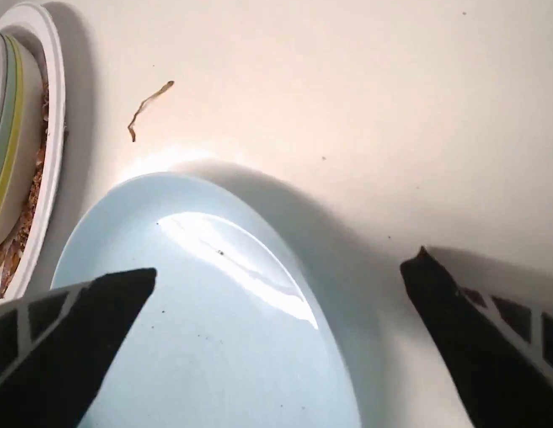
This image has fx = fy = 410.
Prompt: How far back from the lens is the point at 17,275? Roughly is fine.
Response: 0.24 metres

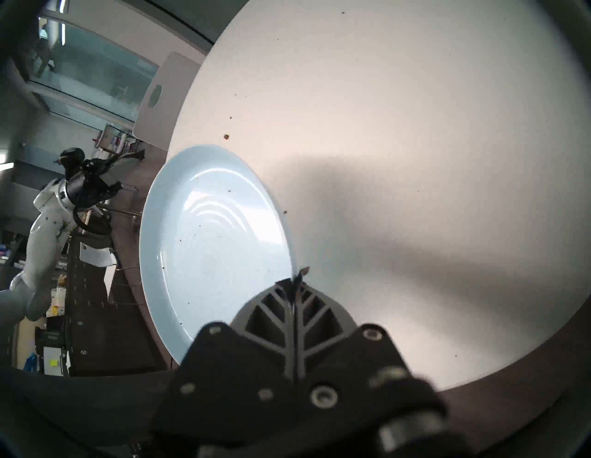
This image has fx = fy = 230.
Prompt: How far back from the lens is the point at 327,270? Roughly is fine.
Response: 0.21 metres

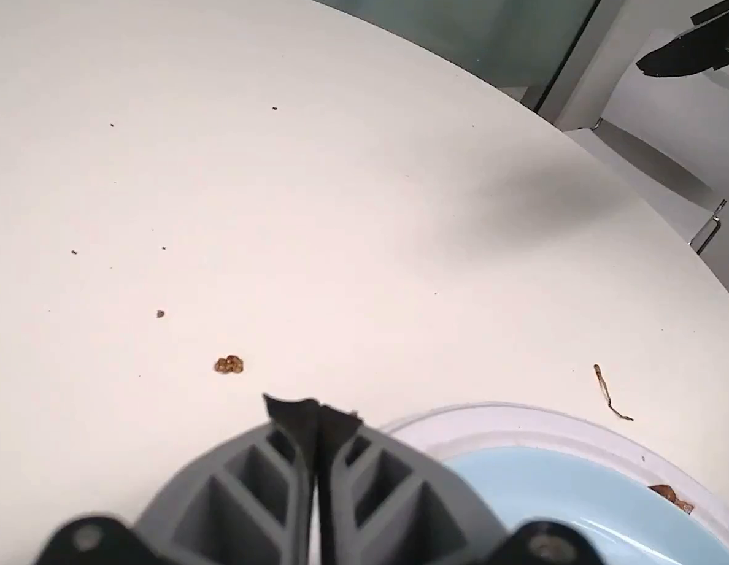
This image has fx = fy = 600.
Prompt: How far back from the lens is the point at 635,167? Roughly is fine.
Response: 1.77 metres

